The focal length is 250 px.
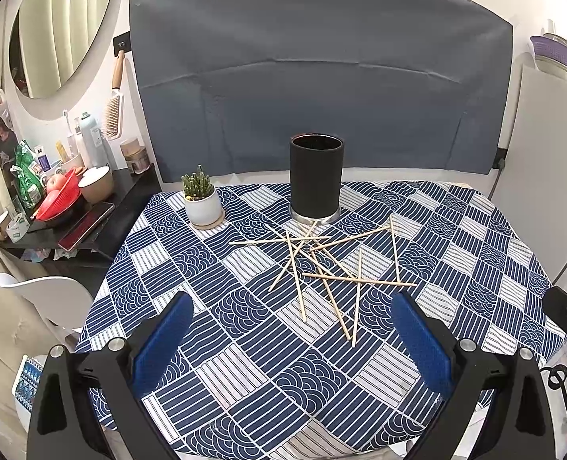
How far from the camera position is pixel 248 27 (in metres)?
0.427

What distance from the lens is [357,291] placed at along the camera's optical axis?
363 mm

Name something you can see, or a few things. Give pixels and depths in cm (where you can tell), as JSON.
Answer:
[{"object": "red bowl", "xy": [59, 200]}, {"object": "cluttered dark side shelf", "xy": [108, 223], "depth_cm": 44.5}]

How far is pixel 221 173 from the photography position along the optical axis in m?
0.687

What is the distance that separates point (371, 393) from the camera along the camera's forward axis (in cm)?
24.4

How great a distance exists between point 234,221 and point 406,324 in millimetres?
462

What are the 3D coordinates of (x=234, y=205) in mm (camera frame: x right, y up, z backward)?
(-117, 58, -571)

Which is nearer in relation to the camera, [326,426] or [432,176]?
[326,426]

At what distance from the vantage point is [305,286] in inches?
15.13

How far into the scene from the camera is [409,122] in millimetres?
585

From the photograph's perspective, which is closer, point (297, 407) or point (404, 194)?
point (297, 407)

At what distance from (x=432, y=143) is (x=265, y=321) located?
0.692 metres

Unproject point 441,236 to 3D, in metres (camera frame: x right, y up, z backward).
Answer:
(0.347, -0.015, -0.459)

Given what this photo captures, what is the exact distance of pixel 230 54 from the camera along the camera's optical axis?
1.539ft

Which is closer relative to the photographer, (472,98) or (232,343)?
(232,343)

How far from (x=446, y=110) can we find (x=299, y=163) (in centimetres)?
52.4

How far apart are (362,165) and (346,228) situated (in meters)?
0.286

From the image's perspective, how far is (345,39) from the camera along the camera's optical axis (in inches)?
17.62
